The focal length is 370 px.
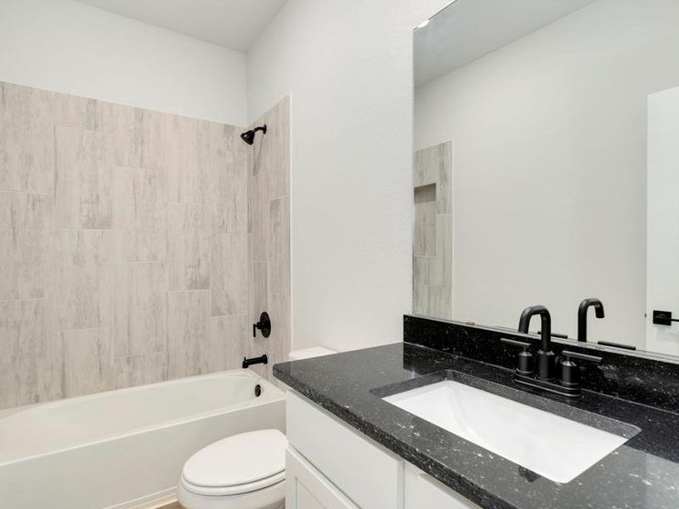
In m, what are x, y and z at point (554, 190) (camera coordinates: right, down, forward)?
(0.56, -0.17, 0.97)

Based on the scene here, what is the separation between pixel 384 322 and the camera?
1450 mm

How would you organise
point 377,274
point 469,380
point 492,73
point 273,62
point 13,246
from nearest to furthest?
point 469,380
point 492,73
point 377,274
point 13,246
point 273,62

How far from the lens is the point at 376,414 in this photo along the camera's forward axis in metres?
0.73

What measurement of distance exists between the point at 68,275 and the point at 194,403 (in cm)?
111

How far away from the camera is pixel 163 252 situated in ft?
7.80

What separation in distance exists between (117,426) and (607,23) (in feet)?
9.24

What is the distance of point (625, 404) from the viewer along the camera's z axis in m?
0.77

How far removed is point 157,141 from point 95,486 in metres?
1.94

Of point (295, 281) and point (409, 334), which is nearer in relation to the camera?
point (409, 334)

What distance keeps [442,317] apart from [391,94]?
0.85 metres

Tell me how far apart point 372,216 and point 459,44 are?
66cm

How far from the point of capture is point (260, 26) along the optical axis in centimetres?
237

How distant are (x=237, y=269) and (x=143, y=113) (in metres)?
1.19

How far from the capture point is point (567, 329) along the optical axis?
0.93 meters

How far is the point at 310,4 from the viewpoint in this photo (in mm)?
1903

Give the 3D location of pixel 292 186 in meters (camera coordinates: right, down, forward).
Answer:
(-0.28, -0.39, 2.10)

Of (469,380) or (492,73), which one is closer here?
(469,380)

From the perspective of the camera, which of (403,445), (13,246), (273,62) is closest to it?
(403,445)

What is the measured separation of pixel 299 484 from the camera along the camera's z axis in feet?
3.12

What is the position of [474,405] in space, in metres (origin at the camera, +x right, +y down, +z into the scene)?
(0.34, 0.38, 0.92)

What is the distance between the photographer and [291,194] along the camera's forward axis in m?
2.11

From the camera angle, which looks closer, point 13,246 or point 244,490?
point 244,490
